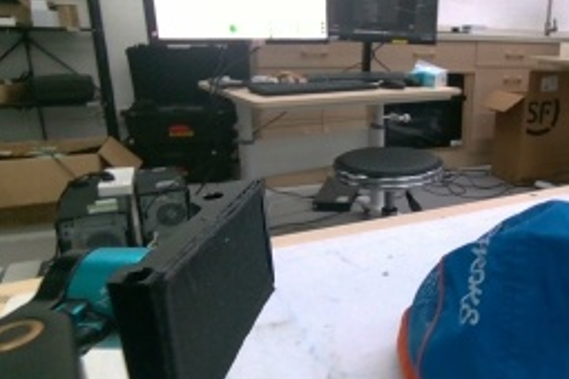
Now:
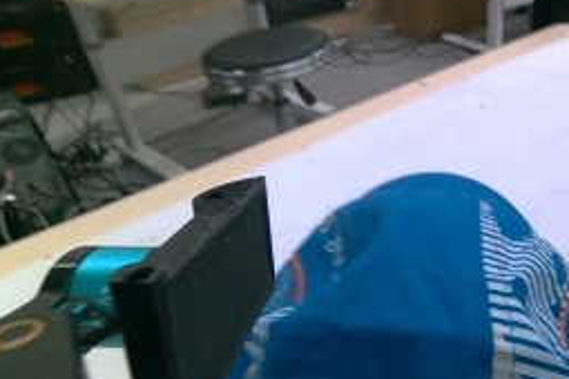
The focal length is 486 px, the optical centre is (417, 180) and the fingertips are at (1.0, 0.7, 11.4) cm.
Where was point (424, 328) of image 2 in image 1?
out of view
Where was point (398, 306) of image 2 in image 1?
[566, 231]
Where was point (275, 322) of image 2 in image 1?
[496, 233]
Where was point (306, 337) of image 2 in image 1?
[516, 239]
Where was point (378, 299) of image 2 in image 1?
[555, 228]
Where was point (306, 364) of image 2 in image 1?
[515, 252]
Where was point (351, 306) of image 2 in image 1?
[540, 228]
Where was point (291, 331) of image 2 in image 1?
[506, 236]
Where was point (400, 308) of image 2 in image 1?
[568, 231]
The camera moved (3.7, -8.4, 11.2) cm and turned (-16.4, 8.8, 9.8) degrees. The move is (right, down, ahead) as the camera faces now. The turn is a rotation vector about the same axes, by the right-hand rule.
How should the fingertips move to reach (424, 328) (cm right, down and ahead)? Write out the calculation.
Match in image 1: out of view, so can't triangulate
Depth ≈ 11.6 cm
Right of the camera = (x − centre x) × depth ÷ focal length = (424 − 417) × 11.6 ÷ 486 = 0.2 cm
Down from the camera = (y − centre y) × depth ÷ focal length = (328 − 180) × 11.6 ÷ 486 = 3.5 cm
From the fingertips = (right, down, depth) − fingertips = (0.2, 3.5, 11.6) − (1.0, 0.7, 11.4) = (-0.8, 2.8, 0.2) cm
Between the fingers? no
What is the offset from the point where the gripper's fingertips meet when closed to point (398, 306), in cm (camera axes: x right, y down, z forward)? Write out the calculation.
Match in image 1: (566, 231)
Lens distortion: small
Corrected for the turn = (566, 231) rotated by (16.4, -8.8, -9.8) degrees = (484, 72)
Disparity in y = 72 − 306 = -234 px
Pixels from centre = 72 − 180 = -108 px
Depth = (focal length × move down − pixels from centre × move ahead) ÷ disparity = (486 × (-8.4) − (-108) × 11.2) ÷ (-234) = (-4082.4 − (-1209.6)) ÷ (-234) = -2872.8 ÷ (-234) = 12.3 cm
Right of the camera = (x − centre x) × depth ÷ focal length = (398 − 417) × 12.3 ÷ 486 = -0.5 cm
Down from the camera = (y − centre y) × depth ÷ focal length = (306 − 180) × 12.3 ÷ 486 = 3.2 cm
From the fingertips = (right, down, depth) − fingertips = (-0.5, 3.2, 12.3) − (1.0, 0.7, 11.4) = (-1.5, 2.5, 0.9) cm
Between the fingers? no
